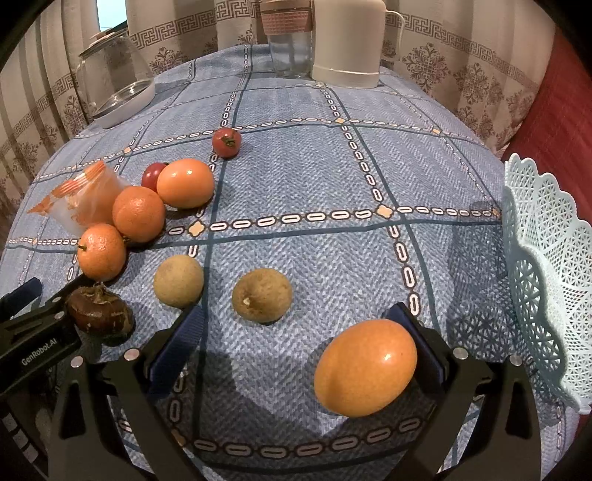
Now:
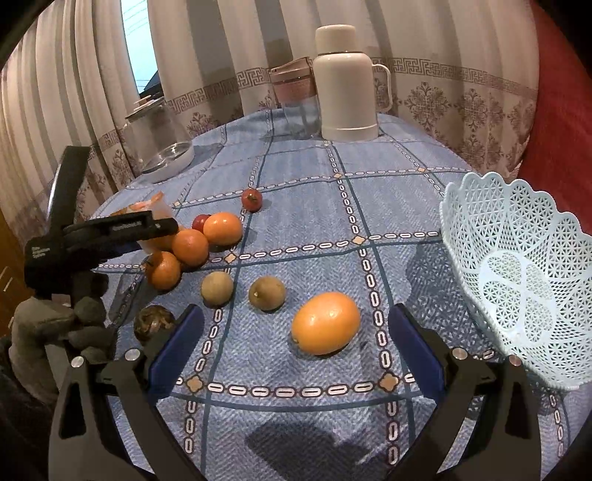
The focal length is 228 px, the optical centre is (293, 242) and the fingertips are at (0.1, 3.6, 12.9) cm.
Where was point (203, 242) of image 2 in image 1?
[157, 207]
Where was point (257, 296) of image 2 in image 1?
[249, 306]
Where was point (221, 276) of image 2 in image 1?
[184, 262]
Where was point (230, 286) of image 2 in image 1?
[199, 280]
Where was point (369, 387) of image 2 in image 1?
[415, 424]
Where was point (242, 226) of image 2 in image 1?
[212, 179]
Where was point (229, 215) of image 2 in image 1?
[194, 163]
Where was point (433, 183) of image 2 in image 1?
[452, 149]
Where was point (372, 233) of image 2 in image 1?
[399, 203]
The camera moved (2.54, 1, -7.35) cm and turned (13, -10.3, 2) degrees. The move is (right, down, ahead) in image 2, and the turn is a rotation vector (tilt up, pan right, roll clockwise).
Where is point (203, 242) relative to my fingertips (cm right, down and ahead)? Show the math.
In image 1: (157, 207)
Lens distortion: too large to triangulate
Estimated depth ~ 21.5 cm
Right of the camera ~ -9.0 cm
Down from the camera ~ 0.1 cm
From the fingertips = (right, down, depth) - fingertips = (-9.0, 0.1, 21.5) - (0.1, 3.6, 12.9) = (-9.1, -3.5, 8.6) cm
Between the fingers? no
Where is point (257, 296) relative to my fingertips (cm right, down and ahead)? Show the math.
In image 1: (249, 306)
Lens distortion: small
Without the rotation = (249, 306) rotated by (-13, 10.3, -2) degrees = (292, 366)
Parallax in y = 366 - 296 = 70 px
Pixels from centre = 366 - 242 = 124 px
Depth = (focal length * move down - pixels from centre * move ahead) / parallax = (228 * 1 - 124 * (-7.35)) / 70 = (228 - (-911.4)) / 70 = 1139.4 / 70 = 16.3 cm
Right of the camera ~ -2.7 cm
Down from the camera ~ 4.0 cm
From the fingertips = (right, down, depth) - fingertips = (-2.7, 4.0, 16.3) - (0.1, 3.6, 12.9) = (-2.8, 0.4, 3.4) cm
Between the fingers? no
